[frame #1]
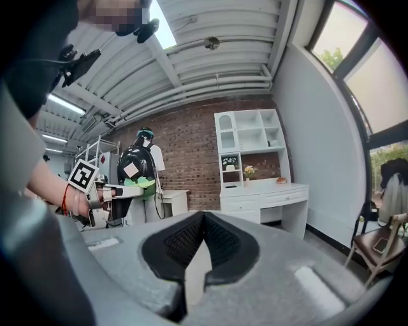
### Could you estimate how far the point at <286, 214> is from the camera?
1.13 meters.

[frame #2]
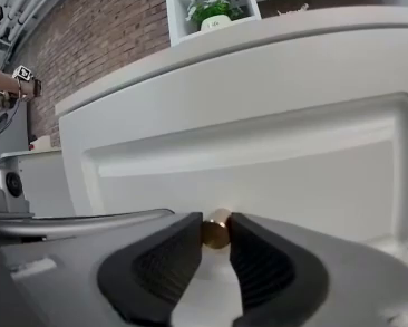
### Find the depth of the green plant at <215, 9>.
0.42 meters.

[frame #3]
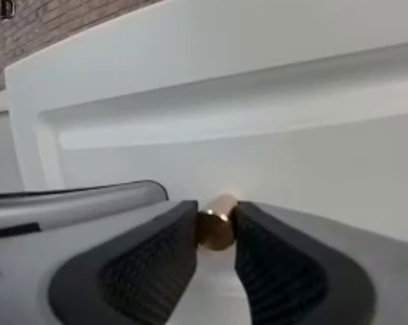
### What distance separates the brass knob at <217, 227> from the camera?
0.11 meters.

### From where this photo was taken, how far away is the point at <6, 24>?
1.20 meters.

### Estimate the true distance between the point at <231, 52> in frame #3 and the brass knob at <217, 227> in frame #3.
0.08 meters.

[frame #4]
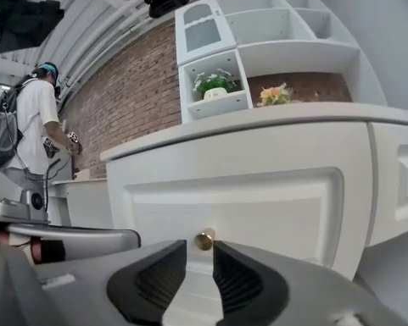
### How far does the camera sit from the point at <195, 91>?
0.58 meters.

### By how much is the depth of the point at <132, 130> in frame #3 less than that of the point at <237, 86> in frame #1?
1.31 meters.

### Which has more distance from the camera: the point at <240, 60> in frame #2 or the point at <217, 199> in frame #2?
The point at <217, 199> in frame #2.

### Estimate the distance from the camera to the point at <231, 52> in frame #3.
0.09 meters.

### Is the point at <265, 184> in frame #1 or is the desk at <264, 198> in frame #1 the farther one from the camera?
The point at <265, 184> in frame #1.

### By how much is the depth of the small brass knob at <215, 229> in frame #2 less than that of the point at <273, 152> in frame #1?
1.34 meters.

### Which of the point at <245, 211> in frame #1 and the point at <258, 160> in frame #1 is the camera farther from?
The point at <258, 160> in frame #1.

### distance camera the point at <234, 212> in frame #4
0.12 meters.

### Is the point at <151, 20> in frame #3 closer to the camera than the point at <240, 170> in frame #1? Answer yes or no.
Yes.

